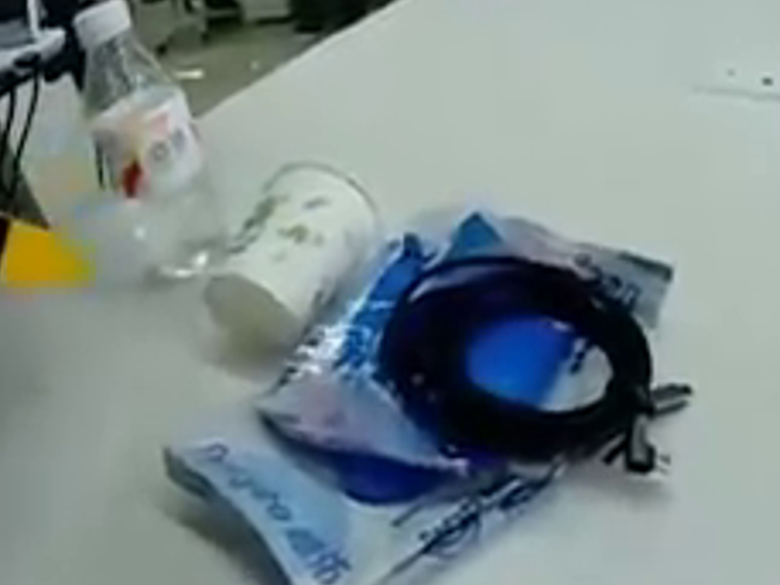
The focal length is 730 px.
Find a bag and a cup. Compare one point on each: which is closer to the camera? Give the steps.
Bag: pixel (340, 412), depth ≈ 27.1 cm
Cup: pixel (292, 254), depth ≈ 33.9 cm
Comparison: 27.1 < 33.9
Closer to the camera: bag
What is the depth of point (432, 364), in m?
0.291
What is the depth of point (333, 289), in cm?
35.5
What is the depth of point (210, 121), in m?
0.671
